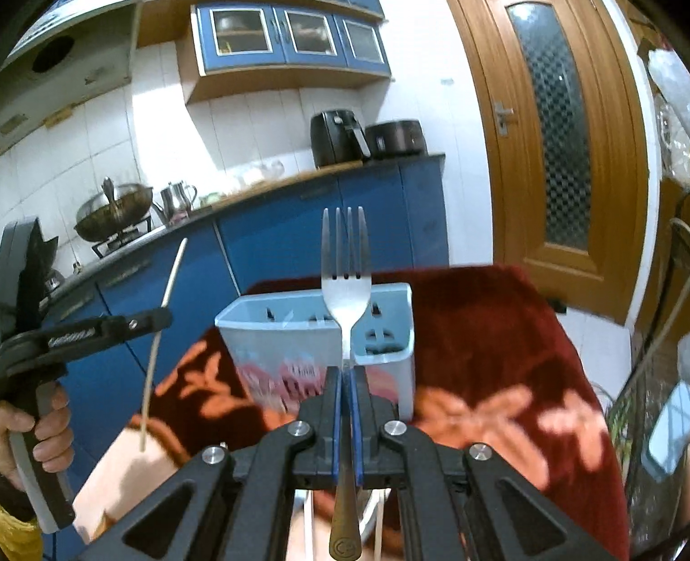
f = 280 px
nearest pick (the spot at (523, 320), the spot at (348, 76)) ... The spot at (523, 320).
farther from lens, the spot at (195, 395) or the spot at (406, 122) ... The spot at (406, 122).
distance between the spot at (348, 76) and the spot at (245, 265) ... 1211 millimeters.
